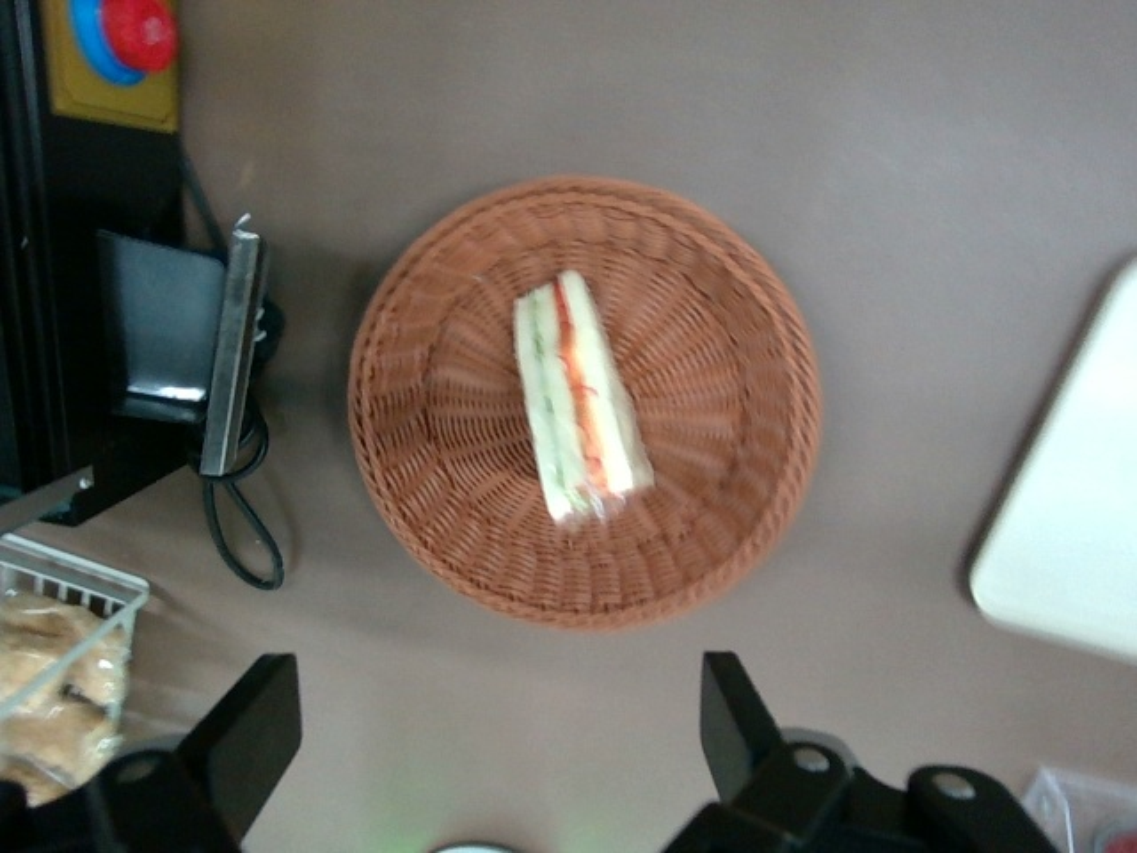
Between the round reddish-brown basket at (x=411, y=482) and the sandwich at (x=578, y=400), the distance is 15.5 centimetres.
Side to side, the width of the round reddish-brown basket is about 29.2 centimetres.
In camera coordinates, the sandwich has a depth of 39.1 centimetres.
